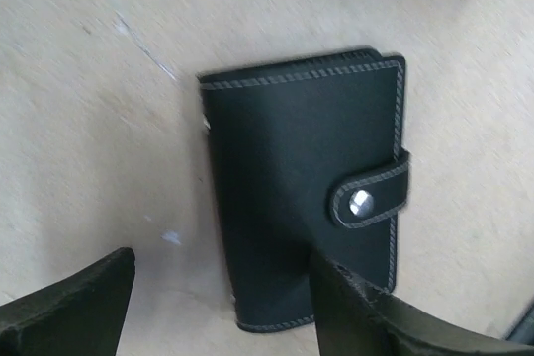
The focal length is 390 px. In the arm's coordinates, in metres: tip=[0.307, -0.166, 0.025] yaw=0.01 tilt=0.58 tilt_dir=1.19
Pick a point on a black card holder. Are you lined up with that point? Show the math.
Black card holder: at (310, 158)
Going straight down, the gripper lands at: (219, 252)
Gap right in the picture ~ 0.031 m
Gap up in the picture ~ 0.040 m
Picture right, in the arm's axes = (cos(yaw), sin(yaw)) = (cos(0.01), sin(0.01)) = (1.000, 0.010)
Picture up, in the arm's axes = (-sin(yaw), cos(yaw)) = (-0.010, 1.000)
Move = gap right * picture right + gap up * picture up = 0.031 * (1.000, 0.010) + 0.040 * (-0.010, 1.000) = (0.031, 0.040) m
Target = tip + move = (0.307, -0.166) + (0.031, 0.040) = (0.338, -0.126) m
Distance to move = sqrt(0.031**2 + 0.040**2) = 0.051 m
Lined up (within 0.02 m)? 0.051 >= 0.02, so no
